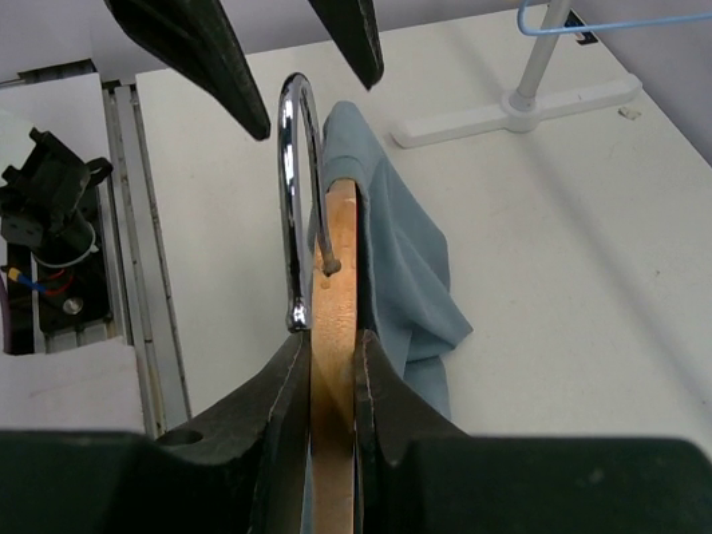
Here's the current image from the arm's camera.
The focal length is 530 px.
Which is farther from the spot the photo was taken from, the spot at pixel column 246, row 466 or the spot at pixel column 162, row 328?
spot at pixel column 162, row 328
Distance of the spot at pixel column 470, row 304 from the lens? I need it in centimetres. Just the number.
56.6
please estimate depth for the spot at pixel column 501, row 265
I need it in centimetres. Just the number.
59.4
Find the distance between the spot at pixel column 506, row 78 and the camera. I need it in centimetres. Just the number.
76.6
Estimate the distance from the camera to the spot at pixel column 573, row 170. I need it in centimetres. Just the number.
67.5
